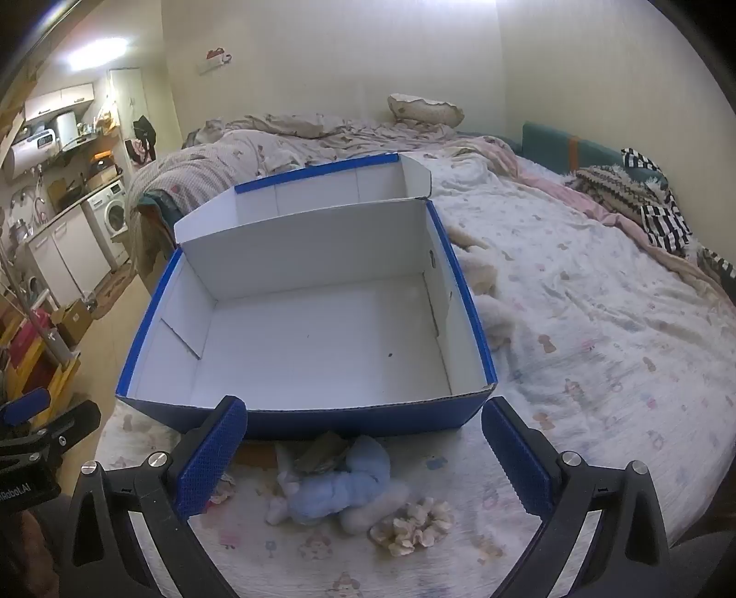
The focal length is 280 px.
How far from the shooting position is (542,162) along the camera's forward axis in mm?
1056

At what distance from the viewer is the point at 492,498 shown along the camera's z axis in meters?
0.20

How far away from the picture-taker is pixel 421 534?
17.5 centimetres

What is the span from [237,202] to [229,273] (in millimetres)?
232

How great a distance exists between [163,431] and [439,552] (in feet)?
1.11

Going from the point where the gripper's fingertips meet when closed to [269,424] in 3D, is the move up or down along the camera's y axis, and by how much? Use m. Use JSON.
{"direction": "down", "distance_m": 0.046}

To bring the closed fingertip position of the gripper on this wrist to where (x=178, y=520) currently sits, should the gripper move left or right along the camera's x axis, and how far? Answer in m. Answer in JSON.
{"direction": "left", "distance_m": 0.044}

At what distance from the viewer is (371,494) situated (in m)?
0.19

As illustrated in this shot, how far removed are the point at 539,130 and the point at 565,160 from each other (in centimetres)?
25.6

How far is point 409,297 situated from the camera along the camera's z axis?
0.37 m

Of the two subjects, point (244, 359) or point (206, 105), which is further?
point (206, 105)

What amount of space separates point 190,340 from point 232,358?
0.07 meters

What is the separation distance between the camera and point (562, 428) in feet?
0.75

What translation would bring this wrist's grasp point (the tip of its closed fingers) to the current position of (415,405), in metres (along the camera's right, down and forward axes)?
(0.030, 0.018, 0.043)

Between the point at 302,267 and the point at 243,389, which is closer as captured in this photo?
the point at 243,389

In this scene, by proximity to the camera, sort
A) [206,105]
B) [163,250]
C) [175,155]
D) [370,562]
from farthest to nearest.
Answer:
[206,105]
[175,155]
[163,250]
[370,562]

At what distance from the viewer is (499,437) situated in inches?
3.46

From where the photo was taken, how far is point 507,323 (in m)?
0.30

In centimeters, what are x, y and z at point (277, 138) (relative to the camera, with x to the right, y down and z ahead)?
(-42.7, -87.3, 111.1)

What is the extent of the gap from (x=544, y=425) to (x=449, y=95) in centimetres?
179.6

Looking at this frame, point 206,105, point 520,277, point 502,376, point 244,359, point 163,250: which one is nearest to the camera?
point 502,376

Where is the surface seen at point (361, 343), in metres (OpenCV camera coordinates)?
(-0.005, 0.029, 0.336)

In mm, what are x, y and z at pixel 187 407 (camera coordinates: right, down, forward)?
(-136, 67, 178)

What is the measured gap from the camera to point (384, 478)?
205 mm

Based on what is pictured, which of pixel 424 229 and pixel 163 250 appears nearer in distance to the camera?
pixel 424 229

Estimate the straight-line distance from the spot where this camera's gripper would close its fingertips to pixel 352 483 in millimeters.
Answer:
112

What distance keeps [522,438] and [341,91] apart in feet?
5.84
